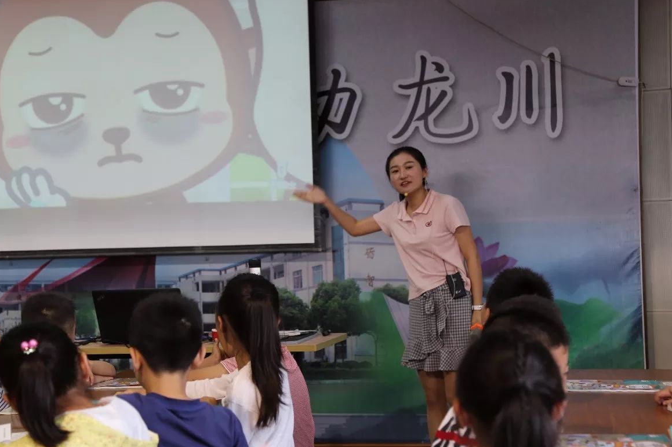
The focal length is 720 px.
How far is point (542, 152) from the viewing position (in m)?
3.65

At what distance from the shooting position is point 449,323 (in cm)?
311

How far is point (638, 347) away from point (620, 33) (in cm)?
154

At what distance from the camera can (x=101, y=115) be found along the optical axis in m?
3.97

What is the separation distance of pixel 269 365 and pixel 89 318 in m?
2.54

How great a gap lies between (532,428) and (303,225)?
2938 mm

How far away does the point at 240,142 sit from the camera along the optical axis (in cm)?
386

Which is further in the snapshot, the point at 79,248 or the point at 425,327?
the point at 79,248

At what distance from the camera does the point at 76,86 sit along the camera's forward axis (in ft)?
13.1

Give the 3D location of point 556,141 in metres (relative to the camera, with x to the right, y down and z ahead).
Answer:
(1.11, -0.41, 3.64)

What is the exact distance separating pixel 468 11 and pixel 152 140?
1811 millimetres

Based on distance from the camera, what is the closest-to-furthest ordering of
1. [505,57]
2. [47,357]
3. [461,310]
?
[47,357] → [461,310] → [505,57]

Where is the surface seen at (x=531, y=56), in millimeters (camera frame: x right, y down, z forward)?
(988, -844, 3657)

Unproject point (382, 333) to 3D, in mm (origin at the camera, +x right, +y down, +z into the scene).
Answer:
(246, 578, 3782)

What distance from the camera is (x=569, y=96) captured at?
3.63 meters

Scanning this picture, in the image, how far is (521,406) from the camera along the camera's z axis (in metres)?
0.92

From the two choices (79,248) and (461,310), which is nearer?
(461,310)

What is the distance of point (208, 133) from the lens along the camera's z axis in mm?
3891

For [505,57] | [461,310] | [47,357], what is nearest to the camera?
[47,357]

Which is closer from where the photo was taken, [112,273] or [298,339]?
[298,339]

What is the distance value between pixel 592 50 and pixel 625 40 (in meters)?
0.16

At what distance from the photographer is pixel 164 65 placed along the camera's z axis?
3.91 meters

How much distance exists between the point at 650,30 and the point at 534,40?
56 centimetres
